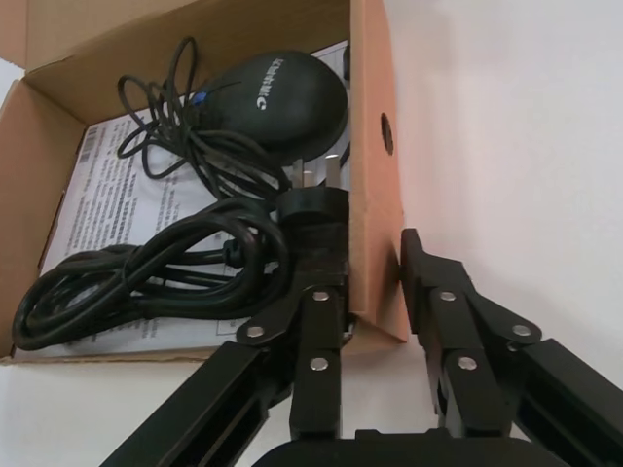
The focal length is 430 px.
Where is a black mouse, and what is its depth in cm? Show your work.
Location: (275, 99)
Edge pixels: (256, 141), (296, 51)
Size in the image = √((296 − 256)² + (141 − 51)²) = 98 px
True size ≈ 5.0 cm
Distance from the camera = focal length × true size / size in the image = 430 × 5.0 / 98 = 21.9 cm
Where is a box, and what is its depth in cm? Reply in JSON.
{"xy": [87, 41], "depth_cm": 25.6}
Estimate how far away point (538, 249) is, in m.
0.173
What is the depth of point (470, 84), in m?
0.208
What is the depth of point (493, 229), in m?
0.182
